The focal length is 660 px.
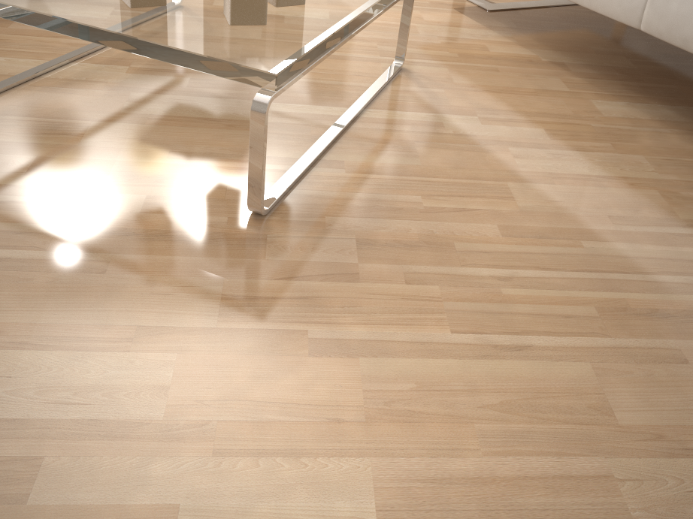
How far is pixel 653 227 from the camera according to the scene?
3.90 feet

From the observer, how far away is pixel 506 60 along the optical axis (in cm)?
178

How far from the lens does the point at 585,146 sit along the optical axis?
55.6 inches

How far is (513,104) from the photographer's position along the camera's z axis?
1553mm

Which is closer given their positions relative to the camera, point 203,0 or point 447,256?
point 447,256

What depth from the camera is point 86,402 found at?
790mm

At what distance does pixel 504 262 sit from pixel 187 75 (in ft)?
2.86

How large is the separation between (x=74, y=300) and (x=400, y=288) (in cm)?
45

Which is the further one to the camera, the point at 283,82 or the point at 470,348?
the point at 283,82

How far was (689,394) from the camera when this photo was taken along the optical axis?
2.92 ft

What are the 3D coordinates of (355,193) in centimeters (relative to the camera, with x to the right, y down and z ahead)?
(2, -12, 118)

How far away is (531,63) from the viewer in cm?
178

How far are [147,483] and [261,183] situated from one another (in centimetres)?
47

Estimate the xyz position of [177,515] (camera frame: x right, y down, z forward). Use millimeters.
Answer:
(-165, 246, 702)

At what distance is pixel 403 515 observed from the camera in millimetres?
725

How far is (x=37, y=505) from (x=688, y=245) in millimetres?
1042

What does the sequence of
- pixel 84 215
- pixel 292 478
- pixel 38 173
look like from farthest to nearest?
pixel 38 173
pixel 84 215
pixel 292 478

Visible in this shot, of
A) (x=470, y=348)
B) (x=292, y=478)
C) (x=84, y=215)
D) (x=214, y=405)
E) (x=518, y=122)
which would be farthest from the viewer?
(x=518, y=122)

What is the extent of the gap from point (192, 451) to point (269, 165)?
60 centimetres

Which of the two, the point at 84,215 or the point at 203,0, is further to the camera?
the point at 203,0

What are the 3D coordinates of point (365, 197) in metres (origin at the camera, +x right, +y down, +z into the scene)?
(0.03, -0.11, 1.17)

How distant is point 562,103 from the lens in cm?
159

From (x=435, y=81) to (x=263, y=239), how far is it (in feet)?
2.57
